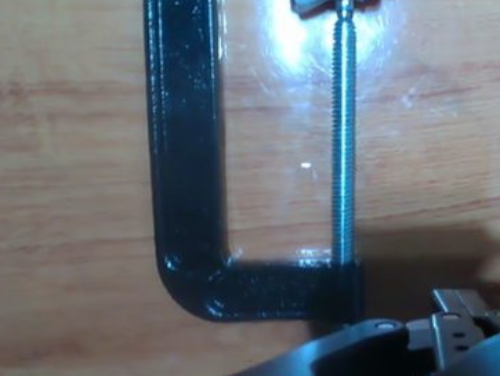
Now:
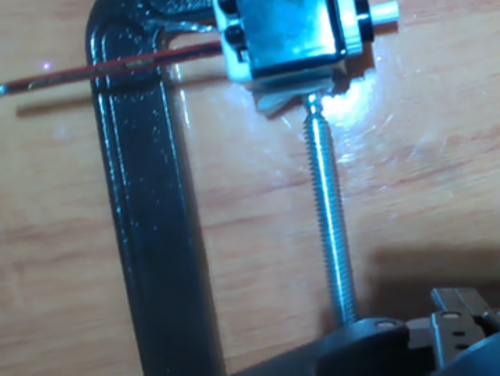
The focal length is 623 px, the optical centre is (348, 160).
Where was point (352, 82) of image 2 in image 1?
out of view
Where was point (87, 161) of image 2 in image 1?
[128, 29]
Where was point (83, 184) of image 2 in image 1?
[121, 51]
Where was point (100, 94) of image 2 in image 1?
out of view
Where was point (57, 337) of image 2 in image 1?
[79, 187]
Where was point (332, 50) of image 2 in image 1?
out of view
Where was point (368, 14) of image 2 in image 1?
out of view
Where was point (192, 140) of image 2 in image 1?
[228, 26]
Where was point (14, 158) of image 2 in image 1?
[61, 16]
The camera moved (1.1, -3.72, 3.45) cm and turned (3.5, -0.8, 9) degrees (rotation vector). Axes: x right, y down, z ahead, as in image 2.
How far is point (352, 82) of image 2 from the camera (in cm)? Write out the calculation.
Match in image 1: out of view, so can't triangulate
Estimated depth: about 38.0 cm
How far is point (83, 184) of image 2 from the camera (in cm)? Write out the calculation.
Match in image 1: (121, 51)
Lens distortion: small
With the camera's turn undone = (121, 51) rotated by (-3.5, 0.8, -9) degrees = (121, 126)
Parallax in y = 126 - 184 = -58 px
Pixels from centre = 126 - 160 = -34 px
Depth = (focal length * move down - pixels from centre * move ahead) / parallax = (623 * (-3.72) - (-34) * 3.45) / (-58) = (-2317.56 - (-117.3)) / (-58) = -2200.26 / (-58) = 37.9 cm
